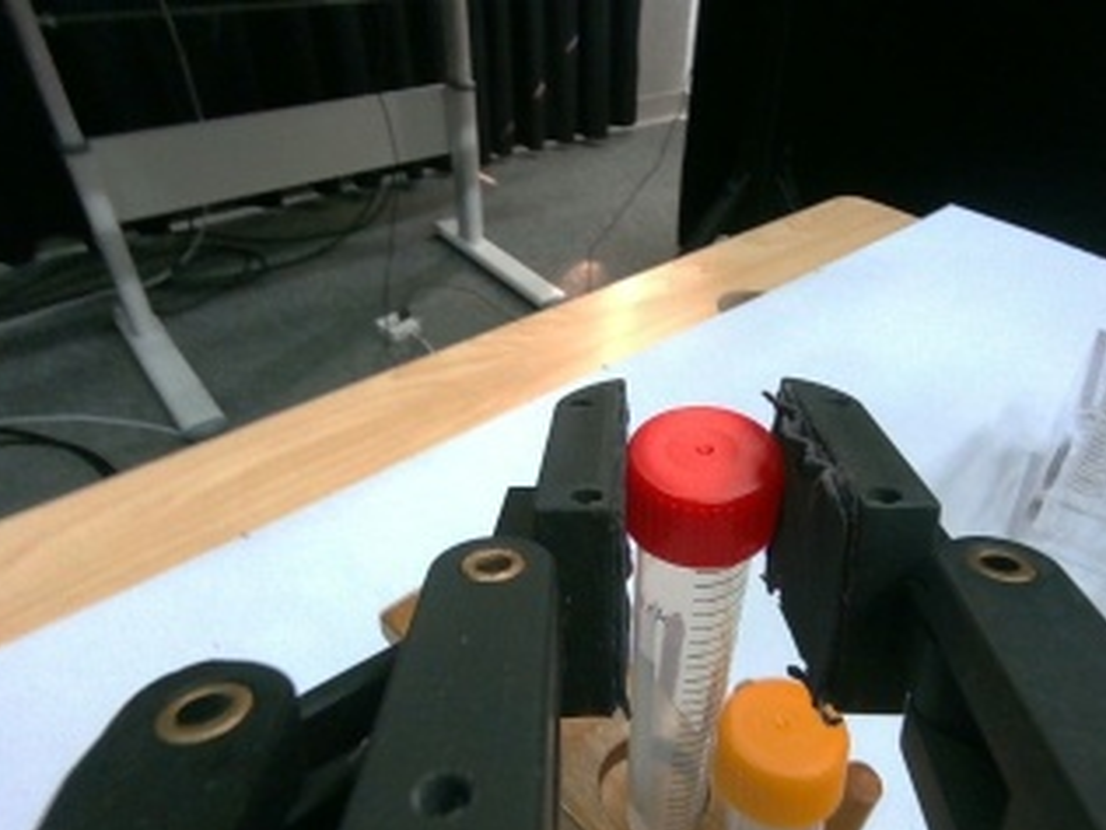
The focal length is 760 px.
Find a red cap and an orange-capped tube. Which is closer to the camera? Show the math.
Red cap: pixel (705, 471), depth ≈ 8.8 cm
Orange-capped tube: pixel (782, 751), depth ≈ 11.7 cm
Comparison: 8.8 < 11.7
Closer to the camera: red cap
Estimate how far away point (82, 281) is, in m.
1.681
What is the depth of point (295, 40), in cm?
178.3
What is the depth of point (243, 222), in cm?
198.5
